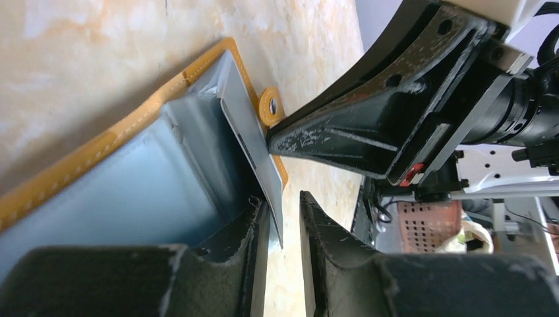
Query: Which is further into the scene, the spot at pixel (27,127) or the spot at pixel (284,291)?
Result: the spot at pixel (284,291)
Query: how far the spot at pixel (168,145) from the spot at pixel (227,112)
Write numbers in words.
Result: three centimetres
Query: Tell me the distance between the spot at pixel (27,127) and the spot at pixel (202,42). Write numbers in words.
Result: nine centimetres
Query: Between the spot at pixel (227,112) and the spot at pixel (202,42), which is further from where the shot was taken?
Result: the spot at pixel (202,42)
